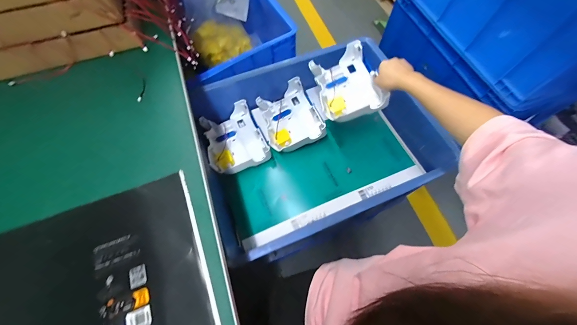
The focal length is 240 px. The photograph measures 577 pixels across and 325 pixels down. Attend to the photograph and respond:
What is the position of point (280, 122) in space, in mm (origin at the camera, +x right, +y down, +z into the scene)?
(-21, -110, 661)

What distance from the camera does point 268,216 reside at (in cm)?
58.9

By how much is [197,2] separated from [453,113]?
2.451 ft

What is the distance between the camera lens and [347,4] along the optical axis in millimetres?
1540

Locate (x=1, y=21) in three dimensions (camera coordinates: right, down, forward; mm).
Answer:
(-375, -184, 317)

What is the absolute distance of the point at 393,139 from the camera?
0.649 meters

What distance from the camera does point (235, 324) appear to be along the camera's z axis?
0.249 meters

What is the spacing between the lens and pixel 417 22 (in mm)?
748

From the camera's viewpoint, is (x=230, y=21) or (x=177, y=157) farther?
(x=230, y=21)

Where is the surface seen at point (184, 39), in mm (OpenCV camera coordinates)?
(-195, -231, 458)

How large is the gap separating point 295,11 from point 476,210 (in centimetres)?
167.5

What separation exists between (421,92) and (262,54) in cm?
40.9

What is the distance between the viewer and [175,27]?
1.454 ft

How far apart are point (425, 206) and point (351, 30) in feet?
3.838

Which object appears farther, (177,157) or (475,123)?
(177,157)

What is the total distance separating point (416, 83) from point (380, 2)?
4.942 feet

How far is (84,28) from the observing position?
0.355 meters

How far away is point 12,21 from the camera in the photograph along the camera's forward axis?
0.321 m

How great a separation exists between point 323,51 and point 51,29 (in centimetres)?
53.4

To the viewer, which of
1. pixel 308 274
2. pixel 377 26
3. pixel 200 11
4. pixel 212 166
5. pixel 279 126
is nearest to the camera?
pixel 308 274

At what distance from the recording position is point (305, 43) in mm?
1537

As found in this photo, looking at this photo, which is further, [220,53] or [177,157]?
[220,53]

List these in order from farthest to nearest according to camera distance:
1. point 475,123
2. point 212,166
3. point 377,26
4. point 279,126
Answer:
point 377,26 > point 279,126 > point 212,166 > point 475,123
